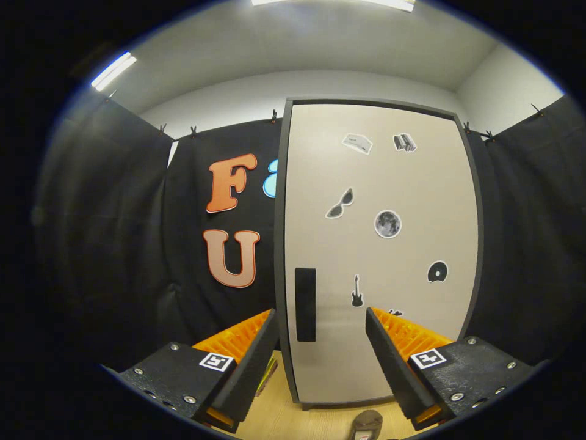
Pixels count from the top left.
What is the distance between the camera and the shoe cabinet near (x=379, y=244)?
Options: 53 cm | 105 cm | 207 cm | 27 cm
27 cm
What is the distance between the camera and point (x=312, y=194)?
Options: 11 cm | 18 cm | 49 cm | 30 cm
30 cm
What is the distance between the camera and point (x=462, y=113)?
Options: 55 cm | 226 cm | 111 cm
111 cm
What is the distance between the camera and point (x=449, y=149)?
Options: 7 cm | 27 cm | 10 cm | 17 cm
27 cm
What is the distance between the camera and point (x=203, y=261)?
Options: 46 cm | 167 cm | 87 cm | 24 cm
87 cm
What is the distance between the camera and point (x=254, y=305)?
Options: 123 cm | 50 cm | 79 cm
79 cm
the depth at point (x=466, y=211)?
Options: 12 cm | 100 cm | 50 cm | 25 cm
25 cm
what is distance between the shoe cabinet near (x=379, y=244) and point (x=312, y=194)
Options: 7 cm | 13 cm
13 cm
